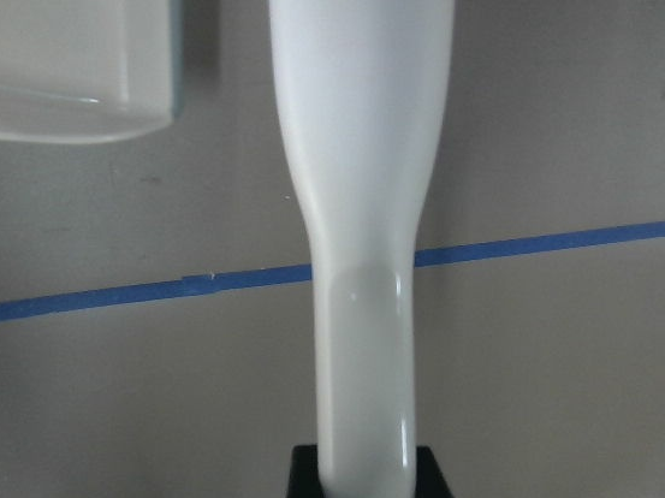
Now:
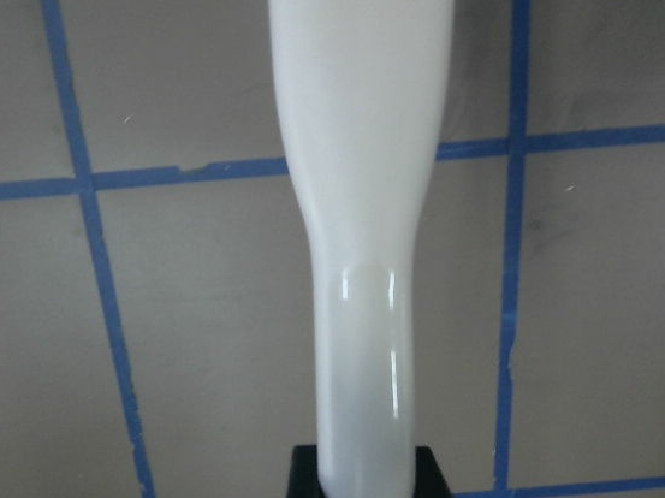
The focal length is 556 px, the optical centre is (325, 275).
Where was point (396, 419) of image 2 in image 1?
moved
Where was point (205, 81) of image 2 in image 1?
out of view
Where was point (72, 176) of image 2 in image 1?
out of view
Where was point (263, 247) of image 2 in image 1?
out of view
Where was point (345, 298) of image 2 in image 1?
moved
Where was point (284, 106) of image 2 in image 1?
moved
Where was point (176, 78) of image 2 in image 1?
out of view
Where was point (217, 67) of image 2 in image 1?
out of view
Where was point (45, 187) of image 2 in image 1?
out of view
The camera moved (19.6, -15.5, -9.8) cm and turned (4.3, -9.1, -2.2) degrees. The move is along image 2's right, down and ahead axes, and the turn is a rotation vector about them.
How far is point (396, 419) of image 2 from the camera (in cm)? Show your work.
Match in image 1: it moved, so can't triangulate
Depth by eye ≈ 12.1 cm
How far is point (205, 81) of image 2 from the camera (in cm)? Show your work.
Match in image 1: out of view, so can't triangulate
Depth by eye ≈ 29.9 cm
